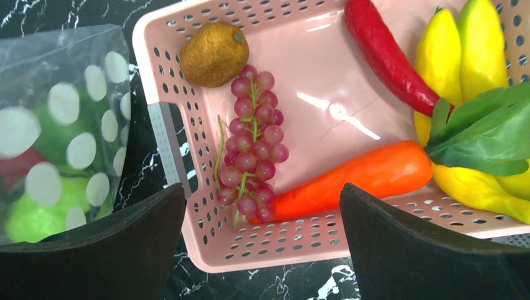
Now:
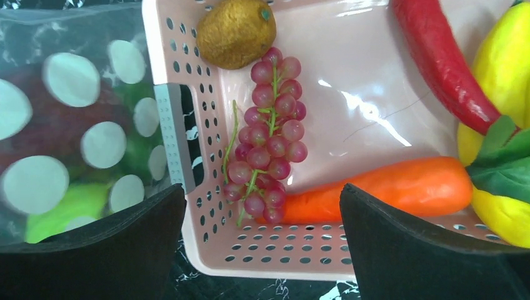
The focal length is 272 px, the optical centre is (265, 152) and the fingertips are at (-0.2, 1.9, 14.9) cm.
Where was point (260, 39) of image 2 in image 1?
[236, 57]
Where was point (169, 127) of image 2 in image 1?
[163, 140]
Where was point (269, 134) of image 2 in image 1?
[253, 140]
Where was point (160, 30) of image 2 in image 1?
[150, 58]
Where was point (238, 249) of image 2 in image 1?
[236, 248]
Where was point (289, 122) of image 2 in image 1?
[269, 127]
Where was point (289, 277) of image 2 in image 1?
[285, 262]
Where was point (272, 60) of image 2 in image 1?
[248, 75]
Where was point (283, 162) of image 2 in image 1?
[268, 164]
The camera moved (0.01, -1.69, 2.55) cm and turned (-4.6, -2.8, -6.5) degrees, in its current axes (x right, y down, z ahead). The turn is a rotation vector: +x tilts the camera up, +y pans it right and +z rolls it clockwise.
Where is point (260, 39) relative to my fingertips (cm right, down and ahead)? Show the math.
Match in image 1: (236, 57)
Lens distortion: small
Without the rotation = (236, 57) rotated by (4.6, 2.8, 6.5) degrees = (261, 30)
Disparity in y = 30 - 39 = -9 px, too small to triangulate
Depth ≈ 19.2 cm
Right of the camera = (x - centre x) × depth / focal length = (260 - 265) × 19.2 / 272 = -0.4 cm
Down from the camera = (y - centre y) × depth / focal length = (39 - 152) × 19.2 / 272 = -8.0 cm
From the fingertips = (right, down, depth) - fingertips = (-0.4, -8.0, 19.2) - (-0.2, 1.9, 14.9) = (-0.2, -9.9, 4.3) cm
Would the fingertips close on that exact spot? no
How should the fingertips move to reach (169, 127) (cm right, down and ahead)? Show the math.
Match in image 1: (163, 140)
Lens distortion: small
Without the rotation = (163, 140) rotated by (4.6, 2.8, 6.5) degrees = (180, 108)
Disparity in y = 108 - 127 = -19 px
Pixels from centre = 108 - 152 = -44 px
Depth = (focal length × move down - pixels from centre × move ahead) / disparity = (272 × (-1.69) - (-44) × 2.55) / (-19) = (-459.68 - (-112.2)) / (-19) = -347.48 / (-19) = 18.3 cm
Right of the camera = (x - centre x) × depth / focal length = (169 - 265) × 18.3 / 272 = -6.5 cm
Down from the camera = (y - centre y) × depth / focal length = (127 - 152) × 18.3 / 272 = -1.7 cm
From the fingertips = (right, down, depth) - fingertips = (-6.5, -1.7, 18.3) - (-0.2, 1.9, 14.9) = (-6.3, -3.6, 3.4) cm
Would the fingertips close on that exact spot? no
